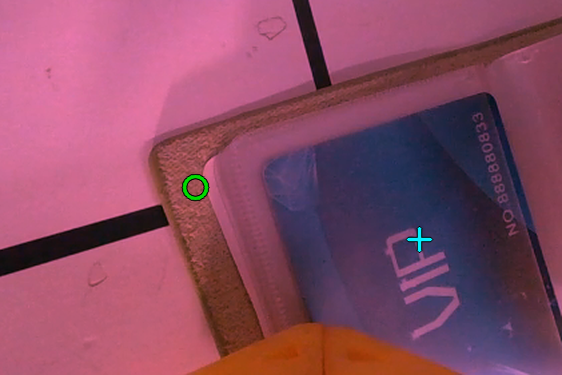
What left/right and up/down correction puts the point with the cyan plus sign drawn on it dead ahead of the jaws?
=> right by 2 centimeters, then up by 1 centimeter
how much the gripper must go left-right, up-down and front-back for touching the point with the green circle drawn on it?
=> left by 2 centimeters, then up by 3 centimeters, then forward by 1 centimeter
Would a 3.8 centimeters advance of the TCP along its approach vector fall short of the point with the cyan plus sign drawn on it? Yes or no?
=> no
